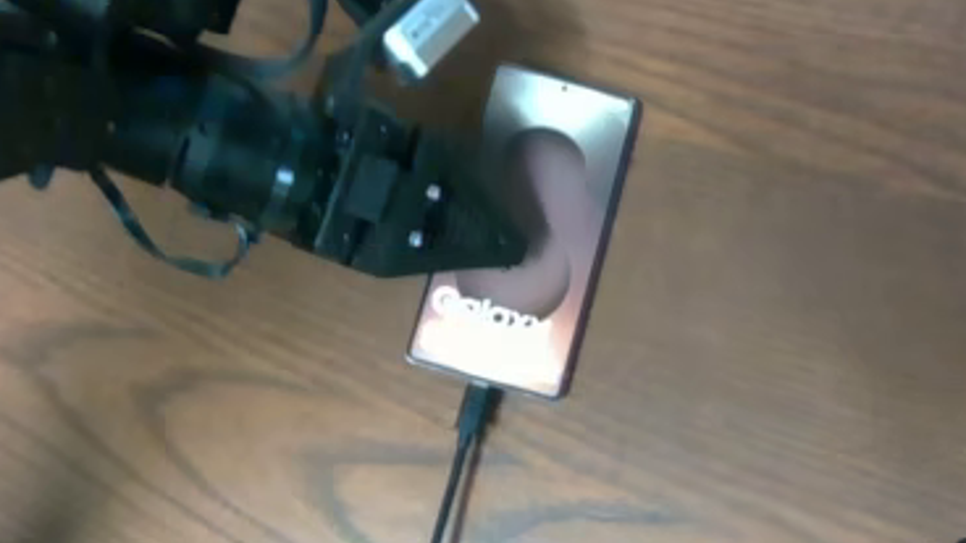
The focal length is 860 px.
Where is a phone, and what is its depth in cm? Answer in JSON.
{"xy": [505, 316], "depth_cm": 42.2}
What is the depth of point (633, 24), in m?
0.458
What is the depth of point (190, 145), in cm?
32.4
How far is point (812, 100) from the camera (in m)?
0.423
